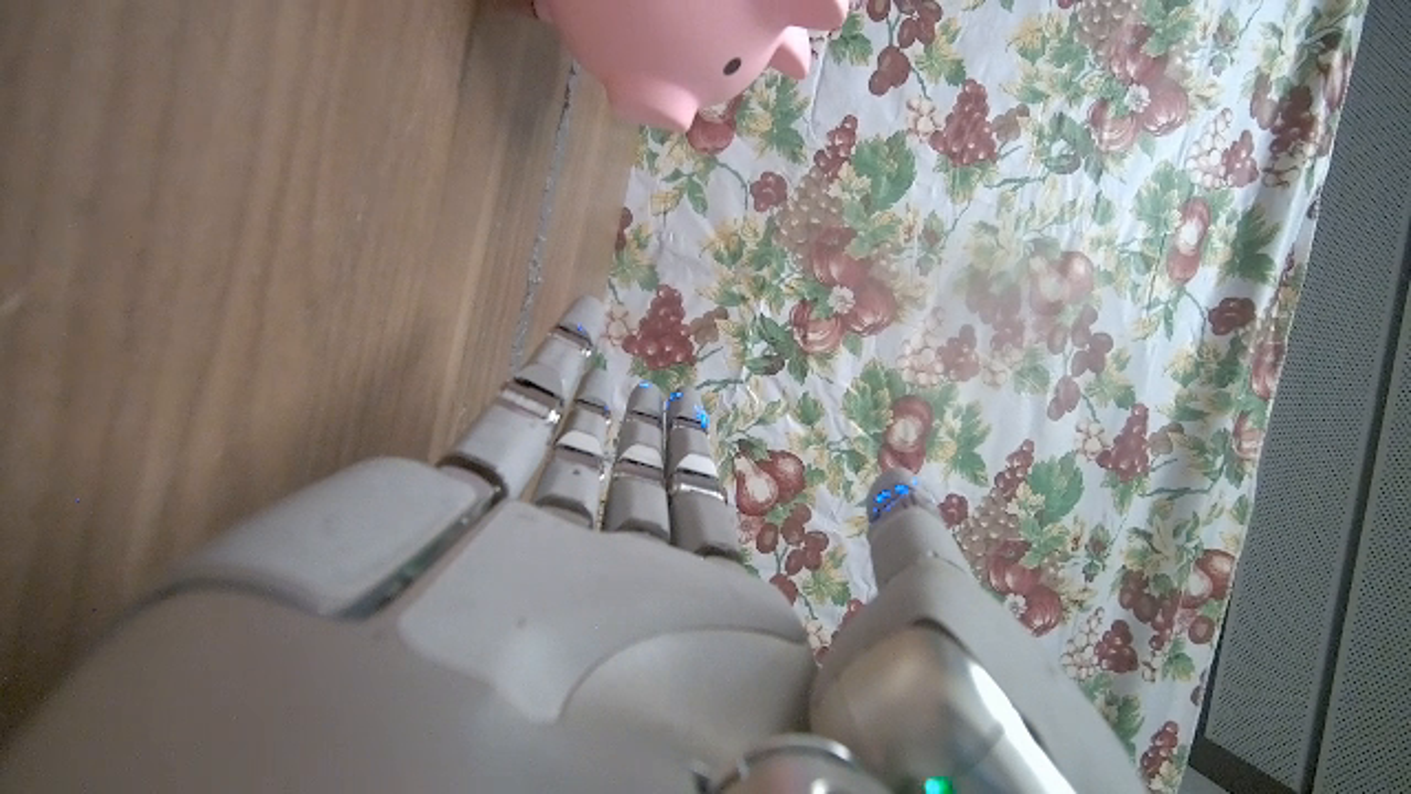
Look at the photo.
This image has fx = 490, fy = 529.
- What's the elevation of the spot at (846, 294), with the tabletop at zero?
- 27.0 cm
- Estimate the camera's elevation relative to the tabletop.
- 9.6 cm
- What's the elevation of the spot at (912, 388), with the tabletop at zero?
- 37.4 cm
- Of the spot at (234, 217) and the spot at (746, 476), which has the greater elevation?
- the spot at (746, 476)
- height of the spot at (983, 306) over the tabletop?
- 43.7 cm
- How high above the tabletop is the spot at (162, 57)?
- 0.0 cm
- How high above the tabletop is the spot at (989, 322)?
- 44.9 cm
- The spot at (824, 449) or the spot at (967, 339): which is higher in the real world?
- the spot at (967, 339)
